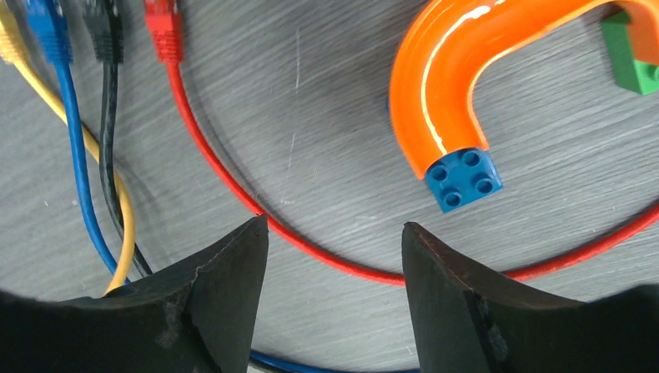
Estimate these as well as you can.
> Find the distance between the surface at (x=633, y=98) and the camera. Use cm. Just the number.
16.5
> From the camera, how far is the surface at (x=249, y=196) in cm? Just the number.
21.0
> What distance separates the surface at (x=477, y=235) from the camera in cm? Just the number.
20.9
